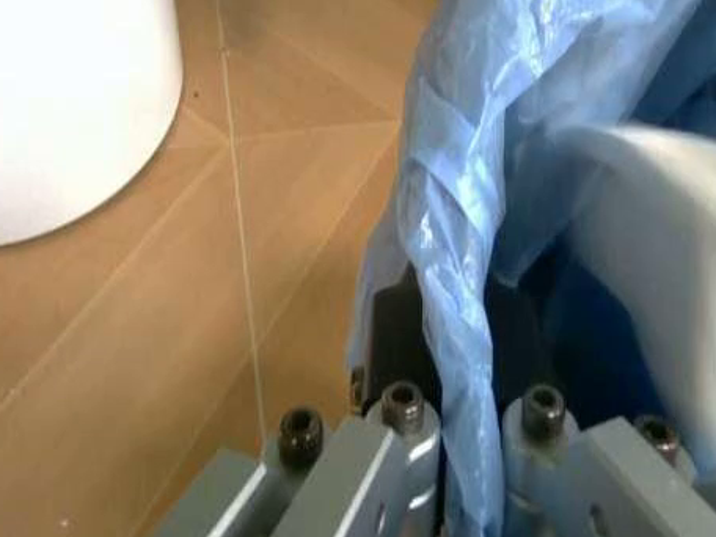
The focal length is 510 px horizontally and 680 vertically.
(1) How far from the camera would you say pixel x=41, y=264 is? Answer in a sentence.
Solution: Measured from the camera, pixel x=41, y=264 is 47.8 centimeters away.
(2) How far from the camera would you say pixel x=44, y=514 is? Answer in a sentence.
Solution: Measured from the camera, pixel x=44, y=514 is 39.1 centimeters away.
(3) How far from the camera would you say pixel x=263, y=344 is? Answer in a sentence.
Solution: Measured from the camera, pixel x=263, y=344 is 46.6 centimeters away.
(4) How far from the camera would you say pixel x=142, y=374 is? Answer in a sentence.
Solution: Measured from the camera, pixel x=142, y=374 is 44.3 centimeters away.
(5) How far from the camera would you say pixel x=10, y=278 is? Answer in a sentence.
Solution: Measured from the camera, pixel x=10, y=278 is 46.9 centimeters away.
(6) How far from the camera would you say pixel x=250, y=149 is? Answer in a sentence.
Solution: Measured from the camera, pixel x=250, y=149 is 55.9 centimeters away.
